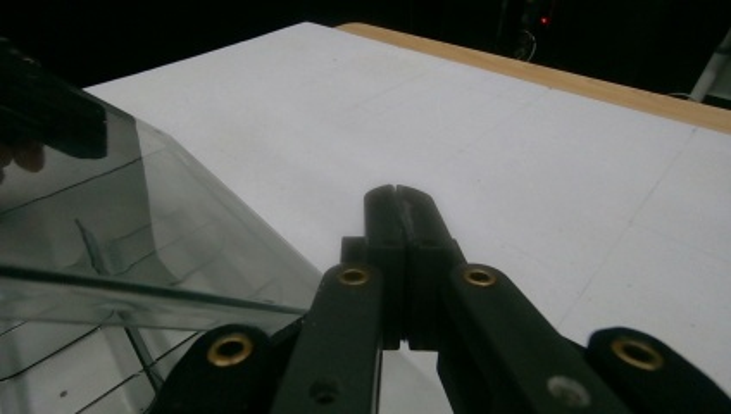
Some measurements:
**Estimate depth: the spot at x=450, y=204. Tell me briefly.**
The spot at x=450, y=204 sits about 24.4 cm away.

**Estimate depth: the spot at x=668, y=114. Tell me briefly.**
The spot at x=668, y=114 sits about 34.6 cm away.

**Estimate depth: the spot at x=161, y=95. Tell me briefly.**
The spot at x=161, y=95 sits about 39.8 cm away.

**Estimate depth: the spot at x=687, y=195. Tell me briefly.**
The spot at x=687, y=195 sits about 23.9 cm away.

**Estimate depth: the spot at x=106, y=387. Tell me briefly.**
The spot at x=106, y=387 sits about 16.2 cm away.

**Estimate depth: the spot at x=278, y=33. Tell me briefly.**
The spot at x=278, y=33 sits about 54.3 cm away.

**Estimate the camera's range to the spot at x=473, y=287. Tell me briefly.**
Maybe 6.8 cm.

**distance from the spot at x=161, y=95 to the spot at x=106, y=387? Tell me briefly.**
They're about 32.5 cm apart.

